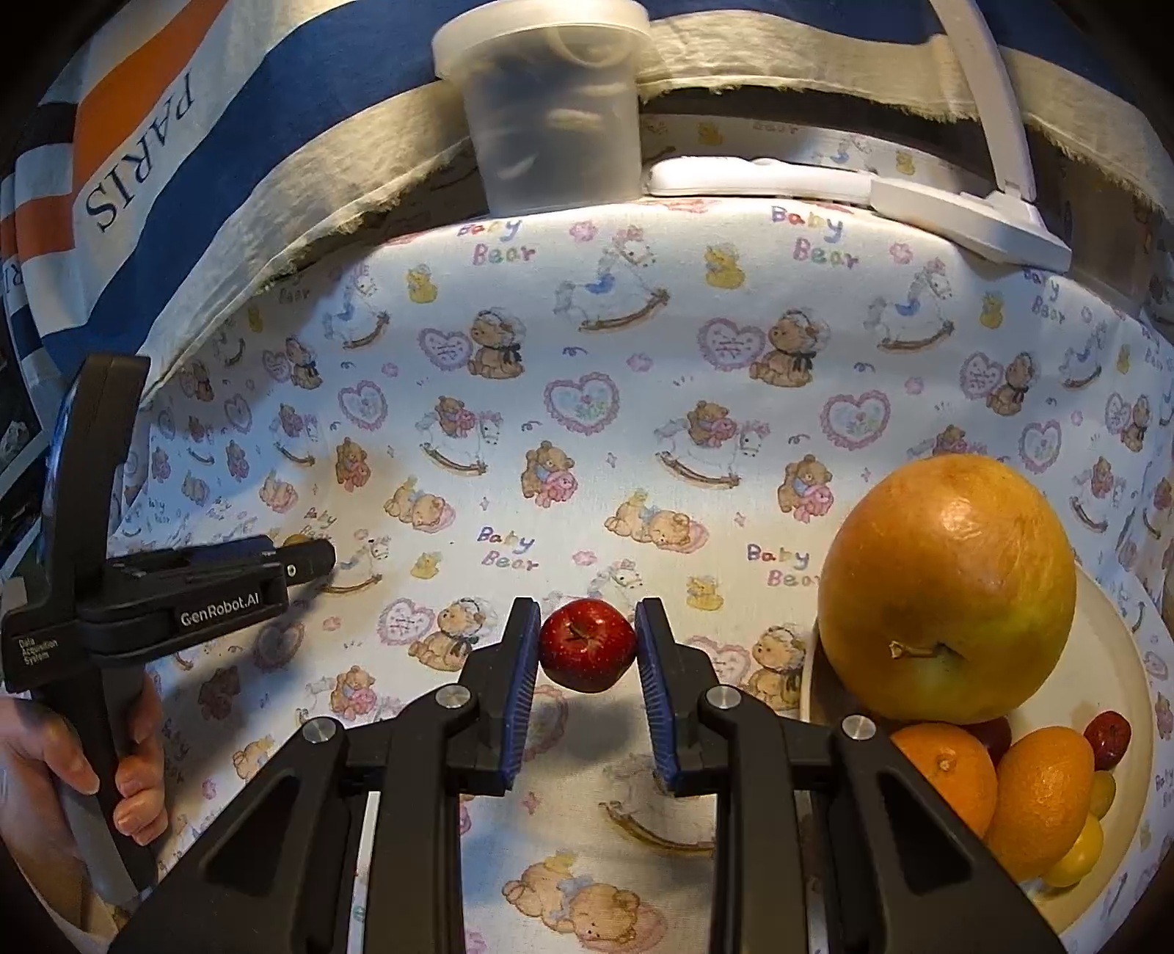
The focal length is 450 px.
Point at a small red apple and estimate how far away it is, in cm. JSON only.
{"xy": [587, 643], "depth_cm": 11.1}
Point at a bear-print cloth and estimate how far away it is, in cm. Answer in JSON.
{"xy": [587, 441], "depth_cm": 22.3}
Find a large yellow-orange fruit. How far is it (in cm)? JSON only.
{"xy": [947, 588], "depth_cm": 7.7}
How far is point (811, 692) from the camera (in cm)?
11.5
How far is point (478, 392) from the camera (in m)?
0.220
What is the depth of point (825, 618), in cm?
11.3
